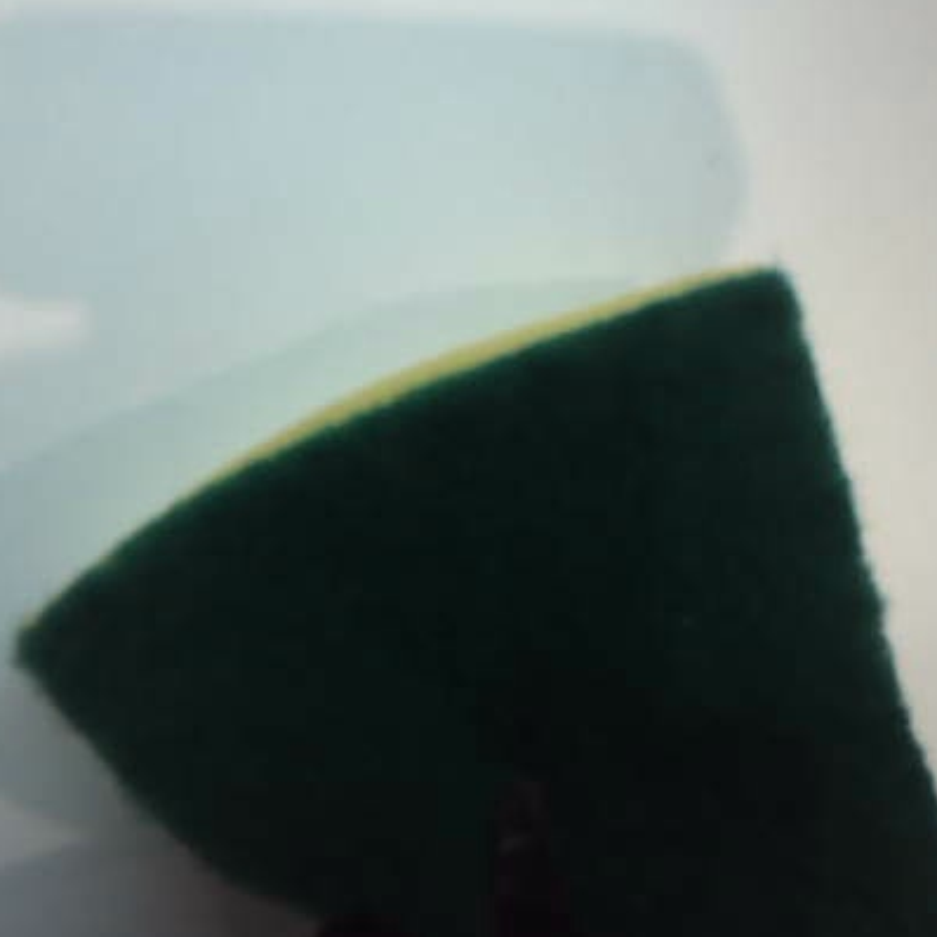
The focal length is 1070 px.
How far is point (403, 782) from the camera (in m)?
0.085
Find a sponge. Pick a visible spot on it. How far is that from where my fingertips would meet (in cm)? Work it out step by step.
Where the fingertips would meet: at (466, 836), depth ≈ 9.5 cm
Sponge: at (559, 563), depth ≈ 9.1 cm
Ahead = object depth − fingertip depth = 9.1 − 9.5 = -0.4 cm
Right of the fingertips ≈ 0.8 cm
Down from the fingertips ≈ -2.5 cm
Total distance = √(ahead² + right² + down²) = √((-0.4)² + 0.8² + (-2.5)²) = 2.7 cm
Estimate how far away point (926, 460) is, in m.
0.131
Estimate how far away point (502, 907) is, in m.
0.081
